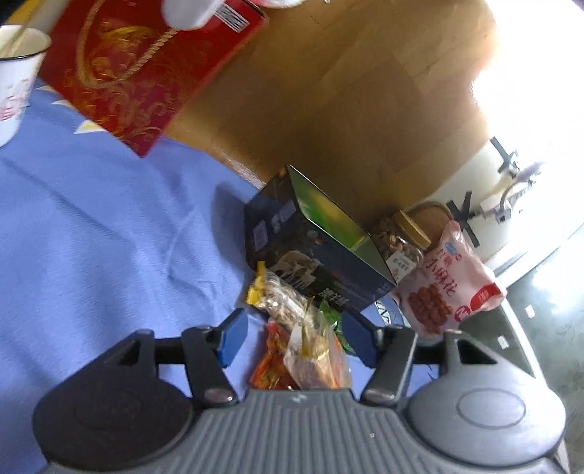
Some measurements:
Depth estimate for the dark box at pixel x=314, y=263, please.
29.5cm

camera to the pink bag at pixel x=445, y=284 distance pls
52.3cm

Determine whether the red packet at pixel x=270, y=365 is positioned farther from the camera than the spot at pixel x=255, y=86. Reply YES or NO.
NO

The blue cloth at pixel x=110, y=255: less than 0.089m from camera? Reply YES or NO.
NO

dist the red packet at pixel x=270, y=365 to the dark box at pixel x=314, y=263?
12.6cm

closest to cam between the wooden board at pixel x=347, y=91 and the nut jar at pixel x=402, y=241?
the wooden board

